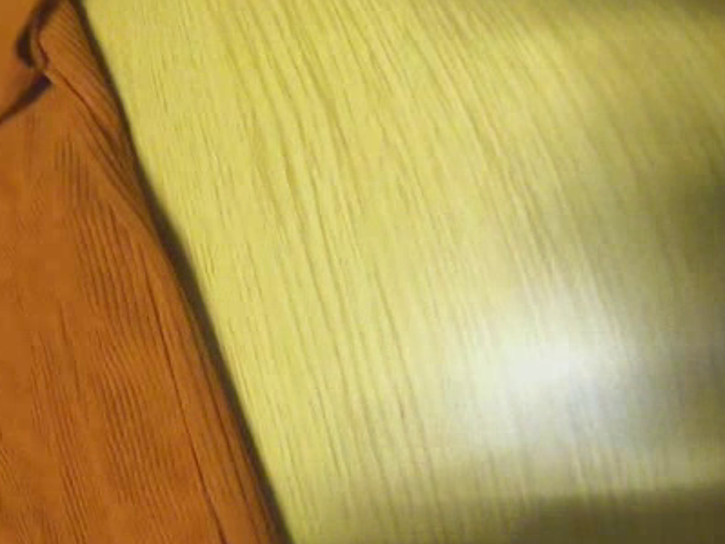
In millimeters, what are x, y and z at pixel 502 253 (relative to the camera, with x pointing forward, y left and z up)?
(137, -33, 6)

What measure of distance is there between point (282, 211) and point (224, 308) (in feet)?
0.129

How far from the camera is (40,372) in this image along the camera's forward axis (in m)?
0.221

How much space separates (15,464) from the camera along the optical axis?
22.7cm

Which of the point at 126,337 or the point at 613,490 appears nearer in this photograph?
the point at 613,490

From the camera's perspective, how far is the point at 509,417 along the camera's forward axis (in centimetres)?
13.1

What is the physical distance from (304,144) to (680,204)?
0.103 metres

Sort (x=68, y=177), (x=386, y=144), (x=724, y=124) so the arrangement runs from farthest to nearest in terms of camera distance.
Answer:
(x=68, y=177)
(x=386, y=144)
(x=724, y=124)

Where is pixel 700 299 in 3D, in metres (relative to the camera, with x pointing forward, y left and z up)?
(0.112, -0.073, -0.002)

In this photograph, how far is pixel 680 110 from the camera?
0.385 feet

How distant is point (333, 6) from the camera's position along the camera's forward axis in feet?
0.557

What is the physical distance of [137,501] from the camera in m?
0.184

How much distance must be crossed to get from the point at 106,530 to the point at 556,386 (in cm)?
18.3

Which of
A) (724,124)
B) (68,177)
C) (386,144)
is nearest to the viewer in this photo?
(724,124)

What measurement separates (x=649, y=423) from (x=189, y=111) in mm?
179

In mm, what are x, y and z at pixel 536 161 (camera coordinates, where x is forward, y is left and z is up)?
(134, -41, 32)

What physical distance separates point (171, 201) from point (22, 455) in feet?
0.505

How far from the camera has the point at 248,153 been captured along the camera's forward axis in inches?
7.09

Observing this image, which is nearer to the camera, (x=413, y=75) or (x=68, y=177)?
(x=413, y=75)

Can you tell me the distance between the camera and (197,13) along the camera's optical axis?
20.2cm

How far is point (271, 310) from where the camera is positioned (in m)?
0.169

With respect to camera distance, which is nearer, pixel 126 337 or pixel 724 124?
pixel 724 124

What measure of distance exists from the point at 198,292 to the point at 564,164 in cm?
12.0
